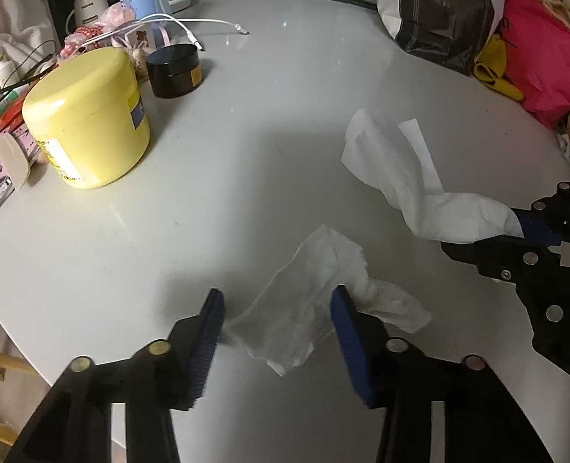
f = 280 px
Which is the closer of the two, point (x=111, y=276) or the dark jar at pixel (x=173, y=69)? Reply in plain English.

Point (x=111, y=276) is closer to the camera.

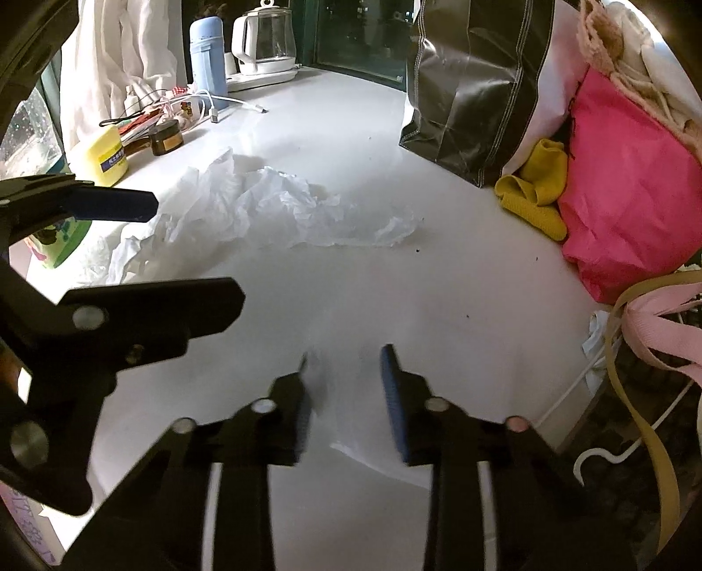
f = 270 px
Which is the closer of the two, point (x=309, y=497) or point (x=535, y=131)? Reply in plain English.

Point (x=309, y=497) is closer to the camera.

